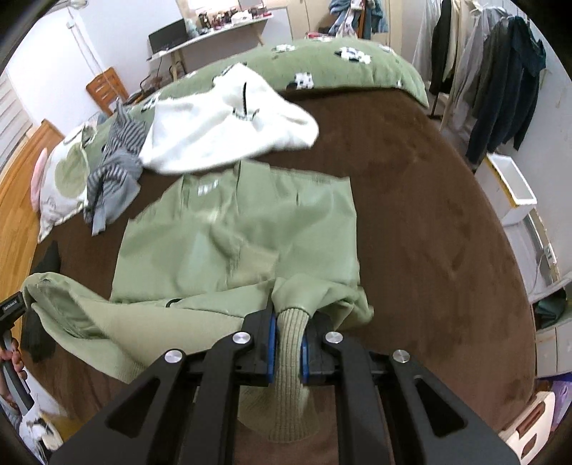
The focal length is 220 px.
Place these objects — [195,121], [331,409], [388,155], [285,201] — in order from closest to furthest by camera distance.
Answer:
[331,409] → [285,201] → [388,155] → [195,121]

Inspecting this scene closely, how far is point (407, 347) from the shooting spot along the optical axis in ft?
0.882

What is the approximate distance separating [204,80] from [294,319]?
83.6cm

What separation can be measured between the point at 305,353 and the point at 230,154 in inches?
21.88

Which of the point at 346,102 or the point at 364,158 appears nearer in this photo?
the point at 364,158

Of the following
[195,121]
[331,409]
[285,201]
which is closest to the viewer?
[331,409]

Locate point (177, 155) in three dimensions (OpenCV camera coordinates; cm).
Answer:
(-31.7, -24.1, 56.9)

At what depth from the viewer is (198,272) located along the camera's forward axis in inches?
14.27

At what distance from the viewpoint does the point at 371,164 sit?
0.455 meters

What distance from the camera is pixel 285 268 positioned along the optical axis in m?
0.358

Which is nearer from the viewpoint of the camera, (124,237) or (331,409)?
(331,409)

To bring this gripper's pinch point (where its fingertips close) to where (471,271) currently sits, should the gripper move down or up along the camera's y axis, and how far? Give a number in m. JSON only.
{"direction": "down", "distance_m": 0.027}

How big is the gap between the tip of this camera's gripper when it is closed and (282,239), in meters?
0.257

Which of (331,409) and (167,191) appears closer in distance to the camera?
(331,409)

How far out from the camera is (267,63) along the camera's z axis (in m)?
0.580

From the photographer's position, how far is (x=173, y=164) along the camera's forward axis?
1.883 feet

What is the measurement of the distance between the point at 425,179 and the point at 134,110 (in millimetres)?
1052

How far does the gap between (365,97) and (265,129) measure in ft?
1.220

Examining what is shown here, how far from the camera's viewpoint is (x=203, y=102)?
531mm

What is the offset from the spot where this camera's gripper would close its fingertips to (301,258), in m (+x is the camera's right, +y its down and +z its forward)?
(0.027, -0.001, 0.234)

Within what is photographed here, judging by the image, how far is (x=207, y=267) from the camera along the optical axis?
1.208ft

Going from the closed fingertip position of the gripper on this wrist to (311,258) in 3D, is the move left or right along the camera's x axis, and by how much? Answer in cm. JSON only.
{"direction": "right", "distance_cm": 4.4}

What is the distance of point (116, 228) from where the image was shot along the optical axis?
1.738 ft

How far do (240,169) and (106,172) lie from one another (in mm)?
453

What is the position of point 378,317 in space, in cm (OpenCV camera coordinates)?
(14.7, 12.5, 30.4)

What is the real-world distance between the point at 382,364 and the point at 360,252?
315mm

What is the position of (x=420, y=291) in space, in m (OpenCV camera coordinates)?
(0.227, 0.090, 0.306)
